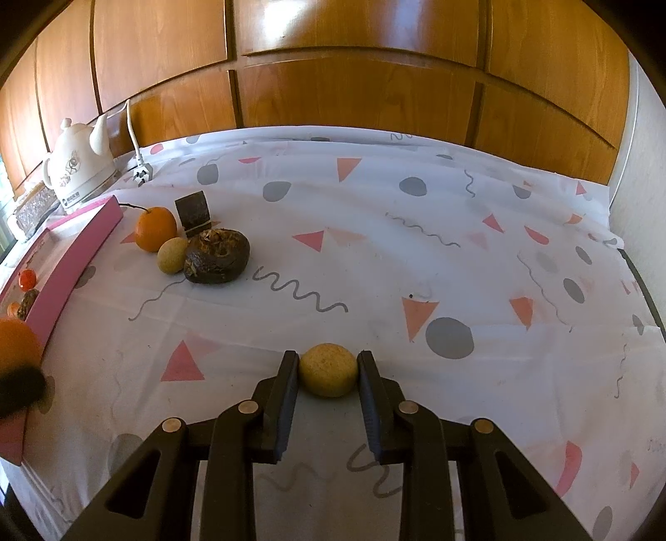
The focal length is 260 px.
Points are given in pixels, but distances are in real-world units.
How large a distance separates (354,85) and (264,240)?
11.77 inches

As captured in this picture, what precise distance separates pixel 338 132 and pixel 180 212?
0.27 metres

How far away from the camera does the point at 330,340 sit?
0.13m

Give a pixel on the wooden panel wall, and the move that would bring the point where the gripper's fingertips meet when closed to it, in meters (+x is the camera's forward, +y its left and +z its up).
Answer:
[354,75], offset (0.151, -0.039, 0.353)

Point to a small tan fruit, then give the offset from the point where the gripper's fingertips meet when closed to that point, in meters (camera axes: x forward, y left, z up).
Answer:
(329, 369), offset (-0.024, 0.000, 0.002)

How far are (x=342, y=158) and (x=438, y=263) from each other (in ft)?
0.48

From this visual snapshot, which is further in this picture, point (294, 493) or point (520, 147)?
point (520, 147)

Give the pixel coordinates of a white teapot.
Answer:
(79,171)

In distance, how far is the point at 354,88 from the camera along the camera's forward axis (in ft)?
0.97

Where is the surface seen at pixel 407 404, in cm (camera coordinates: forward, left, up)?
(7.9, -2.8, -4.0)

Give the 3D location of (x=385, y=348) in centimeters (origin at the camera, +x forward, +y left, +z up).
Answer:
(12.9, -3.0, -3.1)

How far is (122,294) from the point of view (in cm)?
15.0

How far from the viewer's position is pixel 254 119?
34.9 centimetres

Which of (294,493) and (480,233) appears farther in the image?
(480,233)

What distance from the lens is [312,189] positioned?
23.6 cm

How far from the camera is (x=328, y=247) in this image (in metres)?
0.18

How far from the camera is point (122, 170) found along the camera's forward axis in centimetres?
36.7

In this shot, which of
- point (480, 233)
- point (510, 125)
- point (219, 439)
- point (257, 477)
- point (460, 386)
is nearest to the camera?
point (219, 439)

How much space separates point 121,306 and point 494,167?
0.48m

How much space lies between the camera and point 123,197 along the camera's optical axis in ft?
0.81
